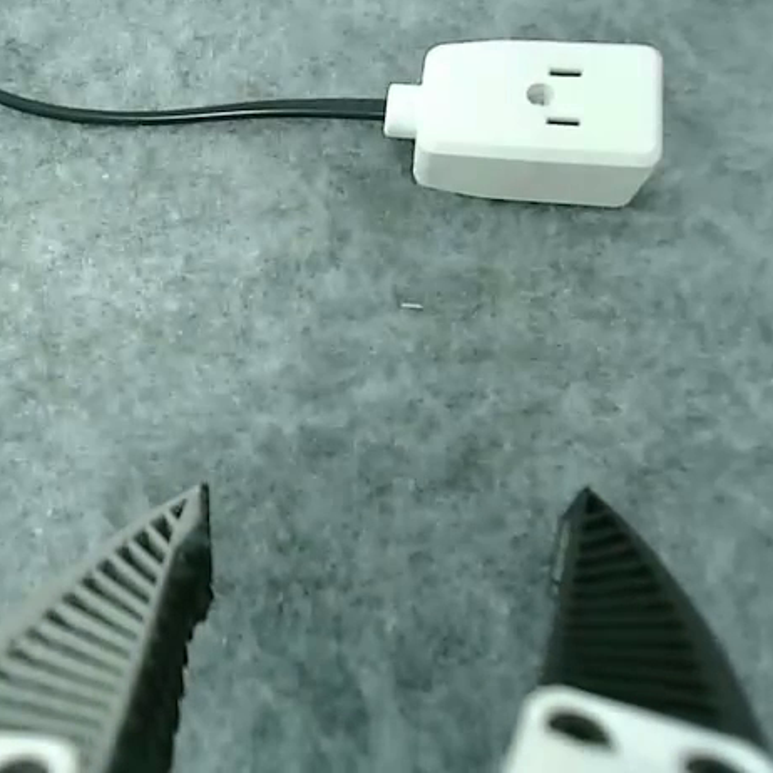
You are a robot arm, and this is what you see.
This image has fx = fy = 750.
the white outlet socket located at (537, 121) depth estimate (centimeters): 15.6
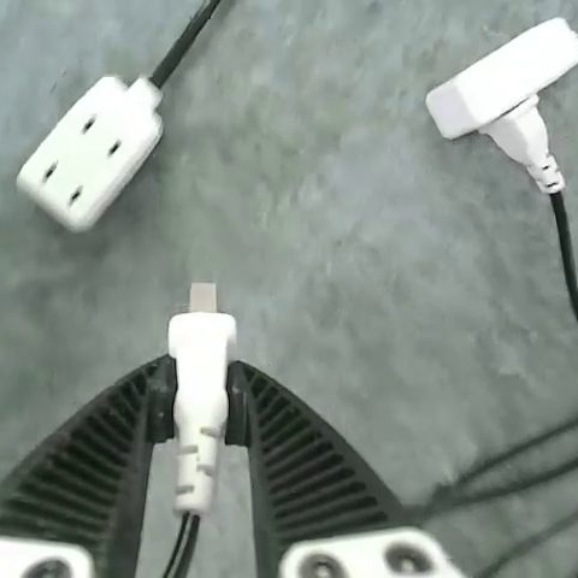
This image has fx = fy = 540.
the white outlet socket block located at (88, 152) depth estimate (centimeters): 19.4
